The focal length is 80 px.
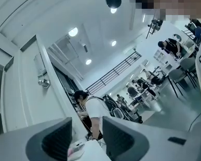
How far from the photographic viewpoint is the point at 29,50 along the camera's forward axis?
0.239 m

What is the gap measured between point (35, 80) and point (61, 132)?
190 millimetres

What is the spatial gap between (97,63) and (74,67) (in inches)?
85.24

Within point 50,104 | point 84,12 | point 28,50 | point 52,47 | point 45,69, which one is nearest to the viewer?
point 50,104

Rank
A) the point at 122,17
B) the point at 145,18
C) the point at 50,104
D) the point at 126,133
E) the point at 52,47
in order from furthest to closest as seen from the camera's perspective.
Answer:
the point at 145,18 → the point at 122,17 → the point at 52,47 → the point at 50,104 → the point at 126,133

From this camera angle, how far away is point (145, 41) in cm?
522.5

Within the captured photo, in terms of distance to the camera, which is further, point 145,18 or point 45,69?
point 145,18

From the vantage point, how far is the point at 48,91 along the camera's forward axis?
0.159 metres

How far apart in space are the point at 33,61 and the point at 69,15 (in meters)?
1.232

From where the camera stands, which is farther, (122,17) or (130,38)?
(130,38)

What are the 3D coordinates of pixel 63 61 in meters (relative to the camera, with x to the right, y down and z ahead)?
(-2.254, -1.204, 4.348)

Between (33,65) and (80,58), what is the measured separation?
534.7cm

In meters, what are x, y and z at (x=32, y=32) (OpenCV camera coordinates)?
(-1.071, -0.796, 0.862)

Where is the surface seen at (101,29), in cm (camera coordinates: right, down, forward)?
(10.4, -303.0, 424.5)

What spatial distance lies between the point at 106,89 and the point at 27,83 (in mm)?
6224

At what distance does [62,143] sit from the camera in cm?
5.7

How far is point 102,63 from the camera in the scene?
6.800 meters

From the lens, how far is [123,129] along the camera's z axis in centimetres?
6.5

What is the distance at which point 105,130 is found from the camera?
0.094 meters

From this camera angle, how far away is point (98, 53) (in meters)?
5.851

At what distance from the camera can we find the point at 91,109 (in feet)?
2.949

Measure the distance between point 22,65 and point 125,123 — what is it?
354 millimetres
